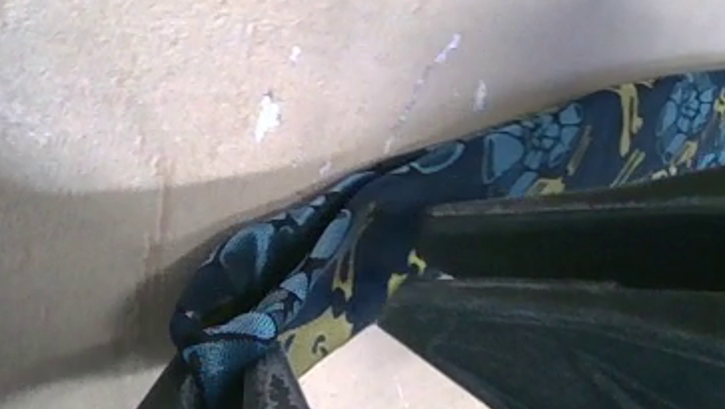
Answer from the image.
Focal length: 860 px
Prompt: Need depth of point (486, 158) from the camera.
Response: 20.4 cm

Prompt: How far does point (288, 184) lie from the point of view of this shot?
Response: 16.8 cm

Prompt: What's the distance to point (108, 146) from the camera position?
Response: 13.2 cm

